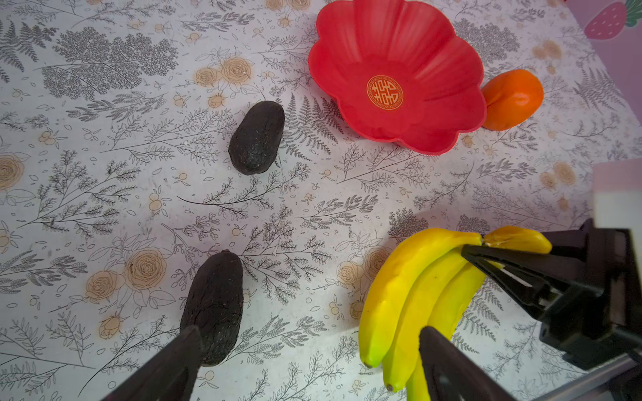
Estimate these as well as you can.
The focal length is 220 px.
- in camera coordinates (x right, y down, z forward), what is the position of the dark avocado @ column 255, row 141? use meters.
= [-0.061, -0.062, 0.233]
